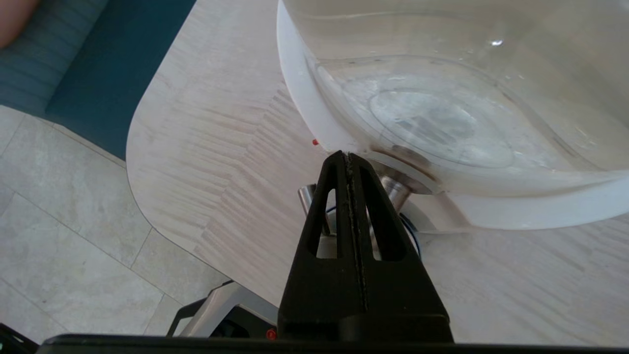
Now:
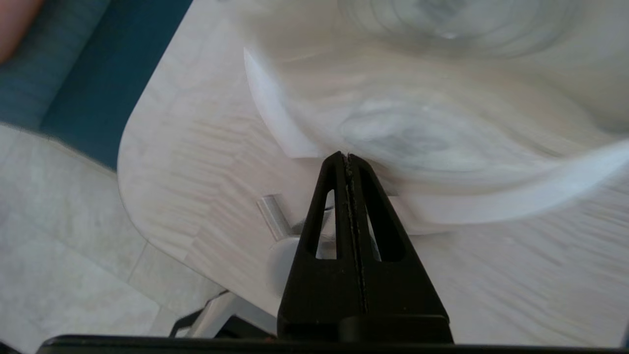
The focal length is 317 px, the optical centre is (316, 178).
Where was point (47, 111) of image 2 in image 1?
[52, 95]
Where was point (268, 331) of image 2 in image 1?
[271, 322]
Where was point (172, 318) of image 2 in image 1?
[175, 306]
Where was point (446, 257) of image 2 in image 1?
[464, 258]
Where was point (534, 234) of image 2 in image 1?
[556, 237]
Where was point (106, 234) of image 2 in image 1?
[109, 220]
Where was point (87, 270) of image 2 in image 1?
[90, 255]
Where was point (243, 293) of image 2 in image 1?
[250, 286]
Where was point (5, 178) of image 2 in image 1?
[9, 161]
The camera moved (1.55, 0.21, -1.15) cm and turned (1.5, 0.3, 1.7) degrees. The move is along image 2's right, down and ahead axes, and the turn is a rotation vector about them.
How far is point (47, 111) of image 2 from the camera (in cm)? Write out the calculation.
In image 1: (52, 95)
Lens distortion: small
Corrected for the turn = (52, 95) rotated by (-1.5, -0.3, -1.7) degrees = (49, 111)
Shift in x = 49 − 47 = 2 px, too small to triangulate
Depth ≈ 90.2 cm
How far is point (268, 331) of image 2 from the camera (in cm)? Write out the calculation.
In image 1: (271, 322)
Lens distortion: small
Corrected for the turn = (271, 322) rotated by (-1.5, -0.3, -1.7) degrees = (273, 334)
Shift in x = 273 − 268 = 5 px, too small to triangulate
Depth ≈ 88.2 cm
